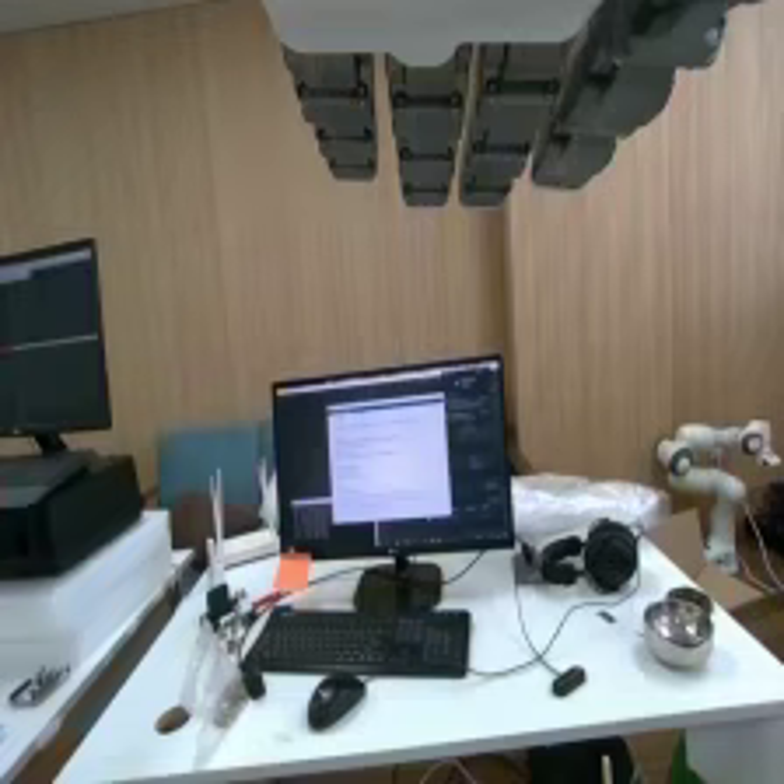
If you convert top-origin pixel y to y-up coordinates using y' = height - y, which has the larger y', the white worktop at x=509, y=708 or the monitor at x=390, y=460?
The monitor
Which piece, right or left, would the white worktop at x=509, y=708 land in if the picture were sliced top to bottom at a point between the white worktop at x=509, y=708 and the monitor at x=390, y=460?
Right
